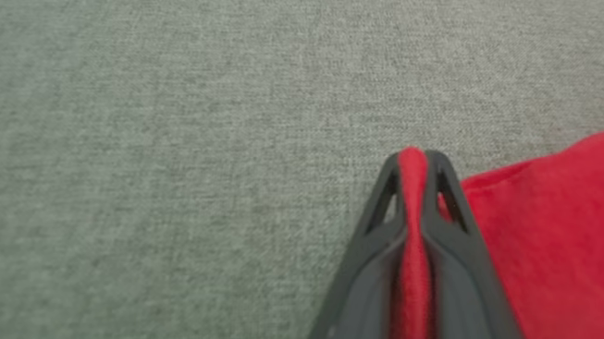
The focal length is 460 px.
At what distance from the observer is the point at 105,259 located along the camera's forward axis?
0.10 m

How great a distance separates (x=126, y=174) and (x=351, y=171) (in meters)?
0.05

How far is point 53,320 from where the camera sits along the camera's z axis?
0.09 meters

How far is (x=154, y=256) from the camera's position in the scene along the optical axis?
0.10 metres

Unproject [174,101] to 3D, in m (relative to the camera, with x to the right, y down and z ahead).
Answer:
(-0.032, -0.018, 0.125)

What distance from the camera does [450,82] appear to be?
0.421 feet

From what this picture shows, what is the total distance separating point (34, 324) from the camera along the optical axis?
0.09 meters

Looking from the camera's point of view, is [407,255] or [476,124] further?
[476,124]

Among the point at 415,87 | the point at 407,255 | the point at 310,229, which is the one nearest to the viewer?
the point at 407,255

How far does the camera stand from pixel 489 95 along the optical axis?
0.408 ft

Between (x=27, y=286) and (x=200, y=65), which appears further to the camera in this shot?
(x=200, y=65)

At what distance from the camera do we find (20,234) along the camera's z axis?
10.3 cm

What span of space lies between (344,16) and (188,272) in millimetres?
96

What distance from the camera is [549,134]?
0.376 ft

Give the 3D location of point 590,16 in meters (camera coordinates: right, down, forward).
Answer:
(0.112, -0.060, 0.154)

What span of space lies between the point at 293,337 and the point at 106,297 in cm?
3.5

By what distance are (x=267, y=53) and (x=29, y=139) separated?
0.201 ft

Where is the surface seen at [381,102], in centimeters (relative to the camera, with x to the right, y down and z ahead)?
(2.1, -1.8, 12.3)

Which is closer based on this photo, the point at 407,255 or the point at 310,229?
the point at 407,255

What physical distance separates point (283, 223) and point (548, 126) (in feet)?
0.25

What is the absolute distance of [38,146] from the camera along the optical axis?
0.384 ft

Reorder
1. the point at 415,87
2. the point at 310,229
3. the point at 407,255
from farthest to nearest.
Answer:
the point at 415,87 → the point at 310,229 → the point at 407,255

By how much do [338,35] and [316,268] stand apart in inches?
3.11
